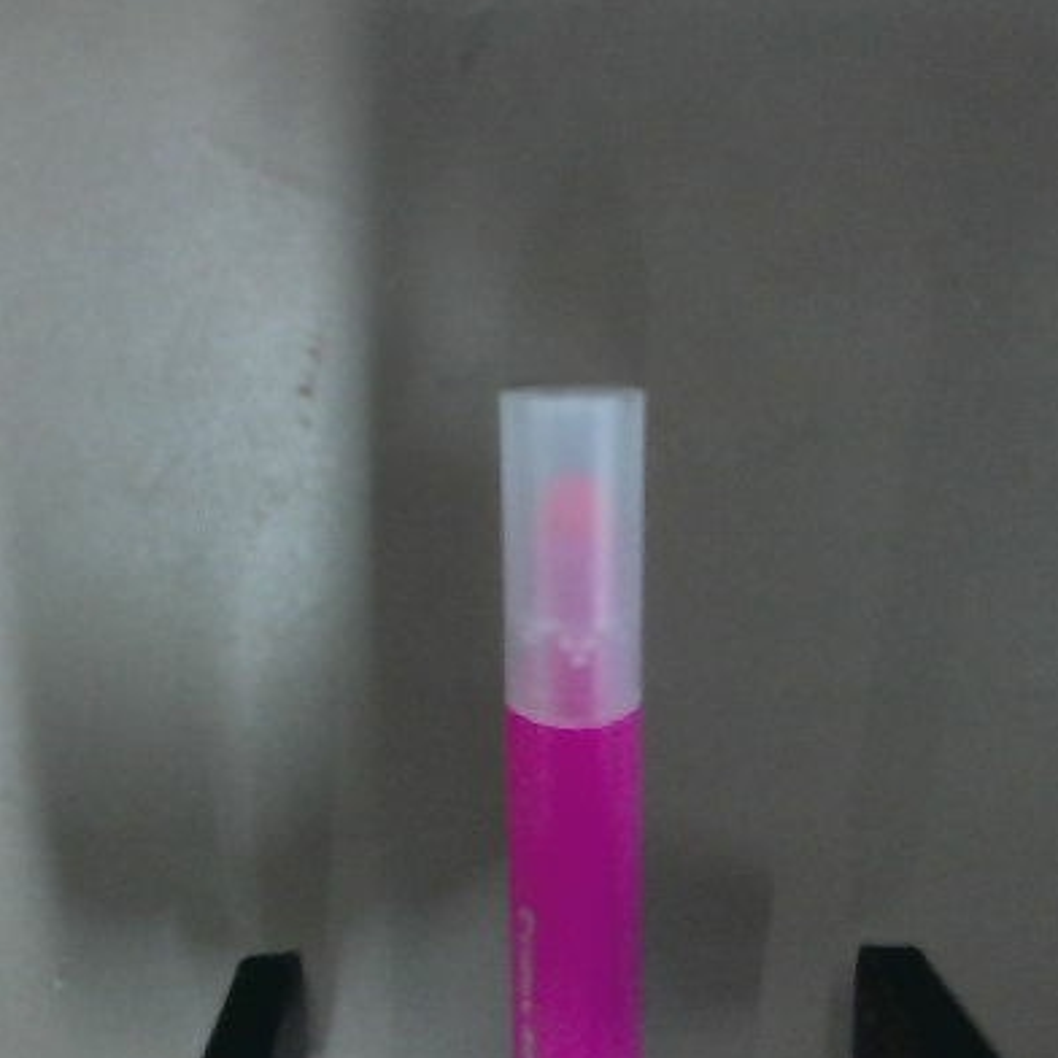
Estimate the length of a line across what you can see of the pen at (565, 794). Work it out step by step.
True size: about 1.5 cm
Endpoints: (508, 794), (641, 794)
Apparent size = 641 - 508 = 133 px
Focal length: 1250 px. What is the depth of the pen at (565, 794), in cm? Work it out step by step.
Distance from the camera = focal length * true size / apparent size = 1250 * 1.5 / 133 = 14.1 cm
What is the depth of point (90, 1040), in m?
0.155
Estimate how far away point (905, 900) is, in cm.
15.6
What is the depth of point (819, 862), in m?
0.154
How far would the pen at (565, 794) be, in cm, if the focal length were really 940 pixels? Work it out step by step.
Distance from the camera = focal length * true size / apparent size = 940 * 1.5 / 133 = 10.6 cm
